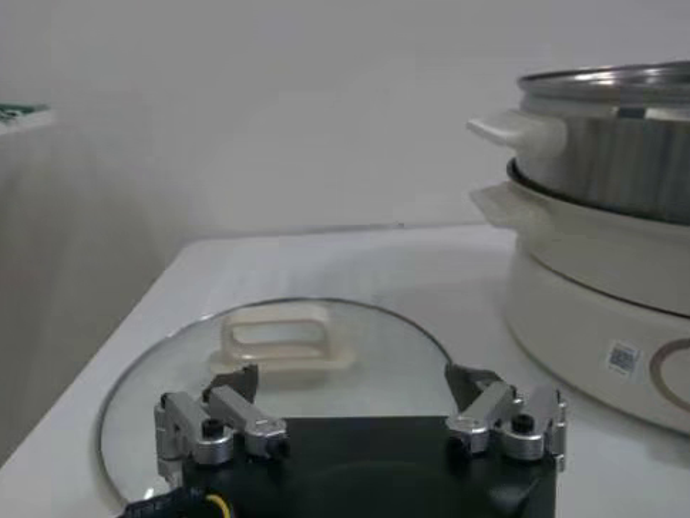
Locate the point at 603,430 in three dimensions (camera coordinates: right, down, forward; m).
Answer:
(0.177, 0.117, 0.323)

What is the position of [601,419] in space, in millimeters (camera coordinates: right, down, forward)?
(180, 113, 332)

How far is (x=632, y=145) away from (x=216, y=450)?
267 millimetres

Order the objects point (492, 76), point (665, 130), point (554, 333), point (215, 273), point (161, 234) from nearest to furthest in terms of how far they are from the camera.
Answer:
1. point (665, 130)
2. point (554, 333)
3. point (215, 273)
4. point (492, 76)
5. point (161, 234)

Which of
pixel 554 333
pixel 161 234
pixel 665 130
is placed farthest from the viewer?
pixel 161 234

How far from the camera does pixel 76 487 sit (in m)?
0.299

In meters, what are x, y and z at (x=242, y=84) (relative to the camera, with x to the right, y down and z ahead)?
(-0.140, -0.238, 0.635)

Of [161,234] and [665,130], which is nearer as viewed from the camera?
[665,130]

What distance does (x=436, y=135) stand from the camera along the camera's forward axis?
665 mm

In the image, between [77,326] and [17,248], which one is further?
[77,326]

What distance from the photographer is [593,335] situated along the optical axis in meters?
0.325

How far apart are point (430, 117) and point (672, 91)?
1.396 ft

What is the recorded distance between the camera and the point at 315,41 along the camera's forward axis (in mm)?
615

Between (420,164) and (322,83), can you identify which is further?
(420,164)

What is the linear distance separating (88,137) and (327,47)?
36.4 cm

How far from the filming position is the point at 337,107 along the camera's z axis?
2.127 ft

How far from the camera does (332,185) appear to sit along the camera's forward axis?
0.691m

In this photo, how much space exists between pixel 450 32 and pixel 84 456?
61.5 centimetres

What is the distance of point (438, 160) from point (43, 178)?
1.924 feet

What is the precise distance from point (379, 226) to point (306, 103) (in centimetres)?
20.8

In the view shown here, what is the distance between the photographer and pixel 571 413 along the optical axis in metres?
0.340

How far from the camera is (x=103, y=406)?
368 millimetres

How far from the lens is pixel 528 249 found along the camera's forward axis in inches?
14.39
